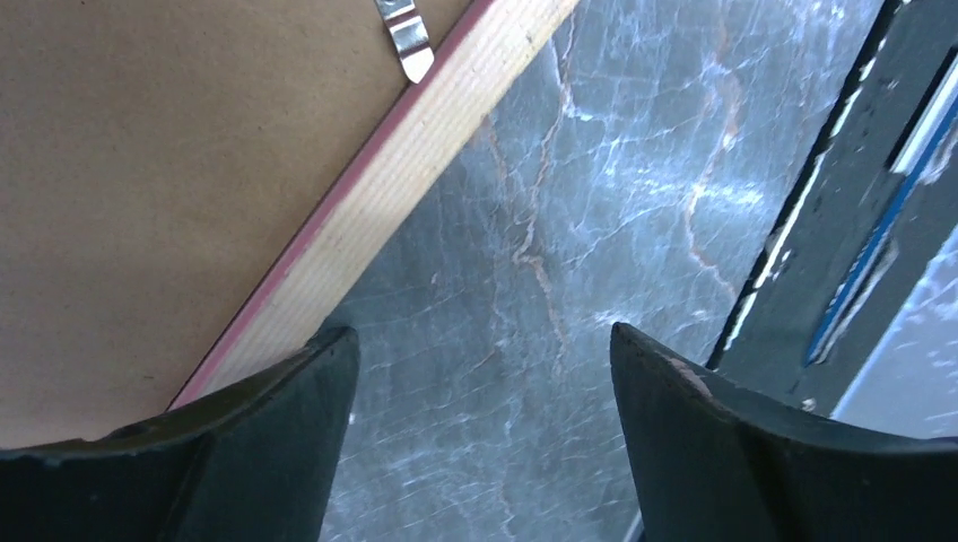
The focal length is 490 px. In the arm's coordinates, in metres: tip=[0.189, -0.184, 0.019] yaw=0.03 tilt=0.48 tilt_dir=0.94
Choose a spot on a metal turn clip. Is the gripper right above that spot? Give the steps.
Metal turn clip: pixel (410, 59)
Going straight down, the gripper lands at: (466, 308)
Gap right in the picture ~ -0.014 m
Gap up in the picture ~ 0.077 m
Picture right, in the arm's axes = (cos(yaw), sin(yaw)) = (cos(0.03), sin(0.03)) = (1.000, 0.030)
Picture up, in the arm's axes = (-sin(yaw), cos(yaw)) = (-0.030, 1.000)
Move = gap right * picture right + gap up * picture up = -0.014 * (1.000, 0.030) + 0.077 * (-0.030, 1.000) = (-0.016, 0.077) m
Goal = tip + move = (0.189, -0.184) + (-0.016, 0.077) = (0.173, -0.107) m
Length of the move = sqrt((-0.016)**2 + 0.077**2) = 0.079 m
Lined up (within 0.02 m)? 0.079 >= 0.02, so no
